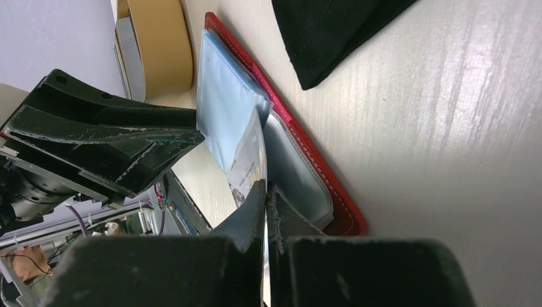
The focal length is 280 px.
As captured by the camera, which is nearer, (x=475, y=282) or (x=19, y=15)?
(x=475, y=282)

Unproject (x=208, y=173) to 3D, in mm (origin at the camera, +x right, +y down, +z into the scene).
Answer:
(-62, 19, 280)

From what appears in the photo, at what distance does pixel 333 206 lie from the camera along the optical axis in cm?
11.8

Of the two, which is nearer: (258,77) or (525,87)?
(525,87)

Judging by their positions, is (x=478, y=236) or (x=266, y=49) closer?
(x=478, y=236)

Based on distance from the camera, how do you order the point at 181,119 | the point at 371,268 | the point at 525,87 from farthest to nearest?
the point at 181,119 > the point at 525,87 > the point at 371,268

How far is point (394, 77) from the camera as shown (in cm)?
8.4

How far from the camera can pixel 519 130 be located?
6.1 cm

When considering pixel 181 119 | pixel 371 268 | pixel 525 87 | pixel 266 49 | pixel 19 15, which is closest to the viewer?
pixel 371 268

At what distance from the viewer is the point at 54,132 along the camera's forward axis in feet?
0.600

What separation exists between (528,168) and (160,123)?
0.227m

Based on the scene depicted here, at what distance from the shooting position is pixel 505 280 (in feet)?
0.230

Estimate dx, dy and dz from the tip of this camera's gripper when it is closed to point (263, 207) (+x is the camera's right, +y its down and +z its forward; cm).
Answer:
(-0.1, 0.3, -4.7)

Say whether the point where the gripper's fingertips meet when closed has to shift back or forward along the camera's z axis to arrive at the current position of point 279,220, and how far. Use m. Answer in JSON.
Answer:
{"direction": "back", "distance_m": 0.060}

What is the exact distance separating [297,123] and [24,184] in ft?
0.789

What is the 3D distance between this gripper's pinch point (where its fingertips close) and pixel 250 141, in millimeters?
28

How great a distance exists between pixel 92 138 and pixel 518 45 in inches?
8.69

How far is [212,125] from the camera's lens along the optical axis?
0.680 feet

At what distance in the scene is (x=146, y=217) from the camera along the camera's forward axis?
1271 mm

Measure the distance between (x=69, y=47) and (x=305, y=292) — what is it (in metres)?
0.868

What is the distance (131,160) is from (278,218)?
6.79 inches

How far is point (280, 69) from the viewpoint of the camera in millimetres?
134

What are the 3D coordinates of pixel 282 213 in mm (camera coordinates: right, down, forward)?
(4, 21, 96)

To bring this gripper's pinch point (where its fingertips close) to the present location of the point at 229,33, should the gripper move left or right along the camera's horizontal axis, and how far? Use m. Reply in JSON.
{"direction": "left", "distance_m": 0.023}

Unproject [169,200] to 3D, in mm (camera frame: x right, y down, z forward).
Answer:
(-184, 84, 505)

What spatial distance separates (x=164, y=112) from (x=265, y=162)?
0.124m

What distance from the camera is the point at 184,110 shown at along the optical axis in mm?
228
